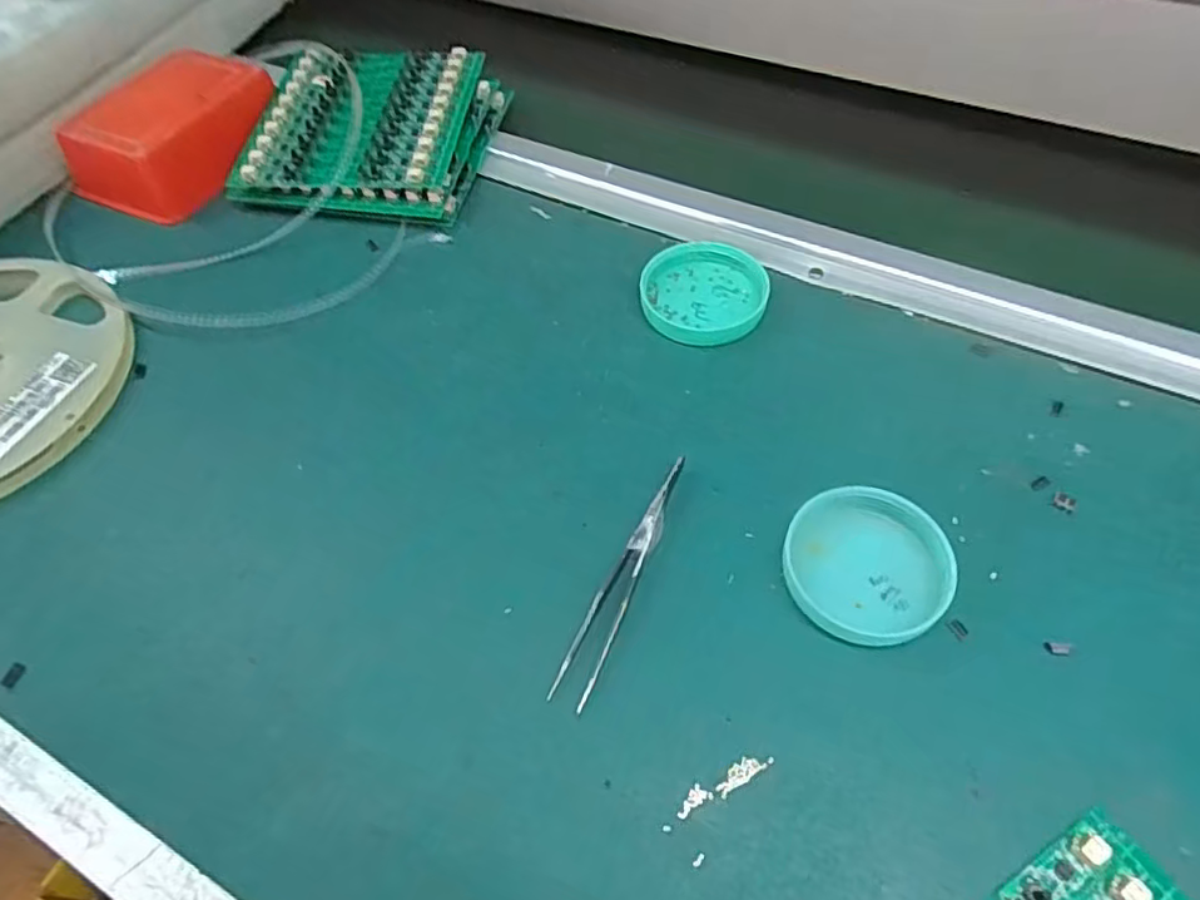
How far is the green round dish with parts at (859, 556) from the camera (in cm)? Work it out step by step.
Edges: (781, 564), (957, 564)
Real span across the view ≈ 7.2 cm
Span in pixels = 957 - 781 = 176 px
Focal length ≈ 720 px
Depth = focal length * real span / span in pixels = 720 * 7.2 / 176 = 29.5 cm
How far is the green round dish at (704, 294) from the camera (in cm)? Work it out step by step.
Edges: (638, 292), (770, 292)
Real span across the view ≈ 7.2 cm
Span in pixels = 770 - 638 = 132 px
Depth = focal length * real span / span in pixels = 720 * 7.2 / 132 = 39.3 cm
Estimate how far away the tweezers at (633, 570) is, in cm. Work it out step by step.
Edges: (684, 458), (578, 716)
Real span across the view ≈ 11.4 cm
Span in pixels = sqrt((684 - 578)^2 + (716 - 458)^2) = 279 px
Depth = focal length * real span / span in pixels = 720 * 11.4 / 279 = 29.4 cm
